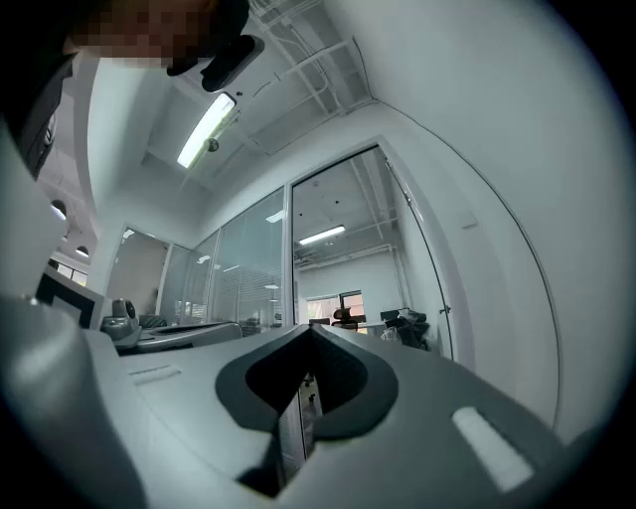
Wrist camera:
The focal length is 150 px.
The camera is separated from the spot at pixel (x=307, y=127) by 1.82 m.
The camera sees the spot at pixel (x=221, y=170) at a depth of 2.62 m.
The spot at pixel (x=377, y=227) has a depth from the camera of 4.73 m.
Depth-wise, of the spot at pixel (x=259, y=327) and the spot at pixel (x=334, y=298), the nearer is the spot at pixel (x=259, y=327).
